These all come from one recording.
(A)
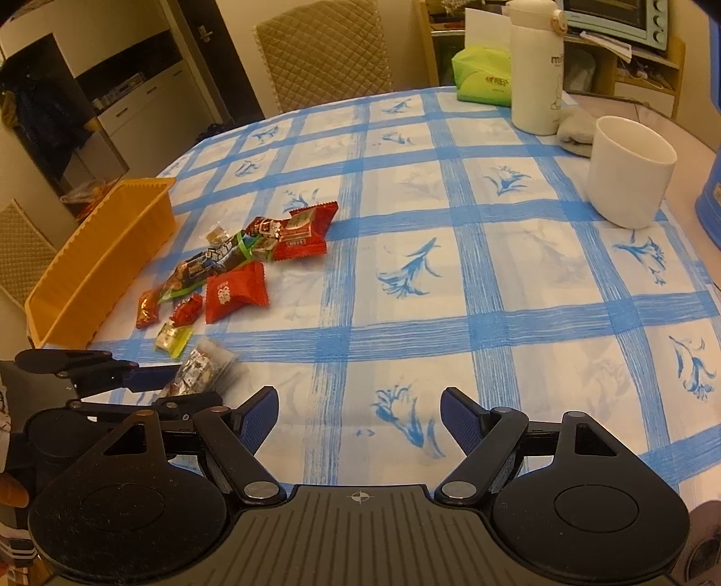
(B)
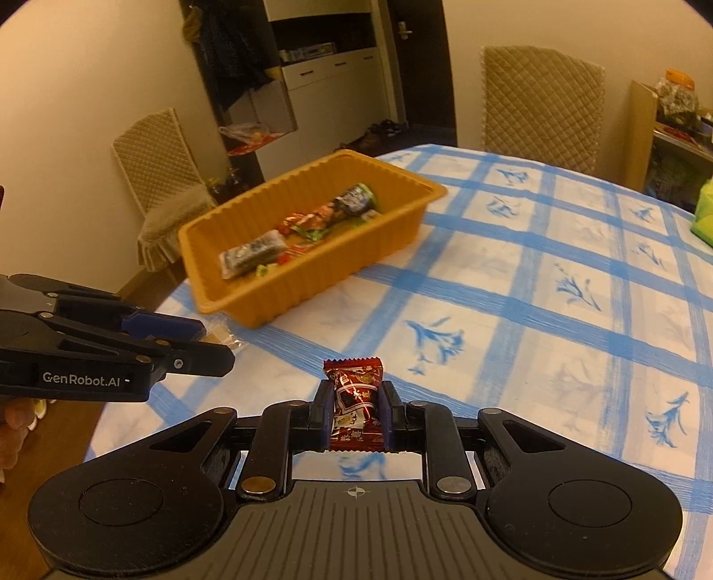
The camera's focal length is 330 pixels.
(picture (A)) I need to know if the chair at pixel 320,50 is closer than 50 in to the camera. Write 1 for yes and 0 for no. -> 1
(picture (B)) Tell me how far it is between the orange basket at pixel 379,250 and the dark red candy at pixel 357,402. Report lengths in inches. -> 9.1
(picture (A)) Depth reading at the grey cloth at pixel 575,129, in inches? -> 11.5
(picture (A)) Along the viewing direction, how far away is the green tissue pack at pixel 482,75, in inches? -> 14.7
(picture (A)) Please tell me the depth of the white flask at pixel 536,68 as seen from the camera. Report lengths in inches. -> 10.7
